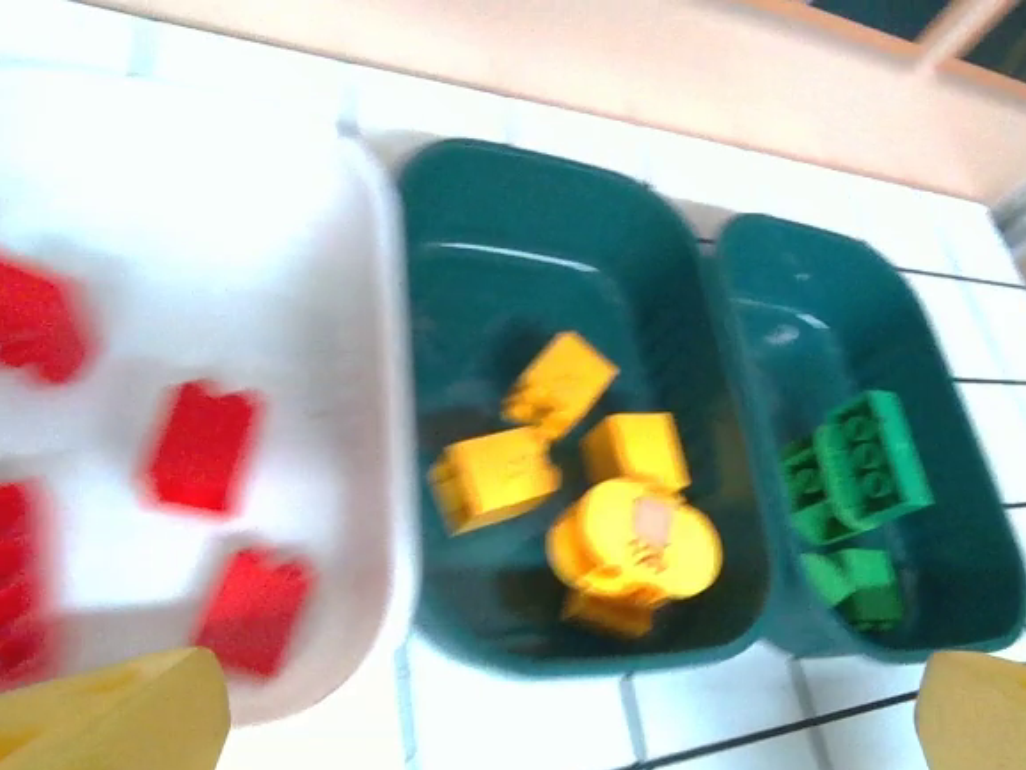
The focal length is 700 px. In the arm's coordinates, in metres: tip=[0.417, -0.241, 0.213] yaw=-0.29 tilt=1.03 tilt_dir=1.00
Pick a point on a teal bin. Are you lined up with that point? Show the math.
Teal bin: pixel (531, 213)
Where the gripper would land, going straight down: (334, 766)
Offset right in the image ≈ 0.053 m
Offset up in the image ≈ 0.261 m
Image right, in the arm's axes = (cos(yaw), sin(yaw)) = (cos(-0.29), sin(-0.29)) = (0.958, -0.286)
Image up, in the arm's axes = (-sin(yaw), cos(yaw)) = (0.286, 0.958)
Move = offset right * image right + offset up * image up = 0.053 * (0.958, -0.286) + 0.261 * (0.286, 0.958) = (0.125, 0.235) m
Target = tip + move = (0.417, -0.241) + (0.125, 0.235) = (0.542, -0.006) m
Length of the move = sqrt(0.125^2 + 0.235^2) = 0.266 m
Lined up (within 0.02 m)? 0.266 >= 0.02, so no
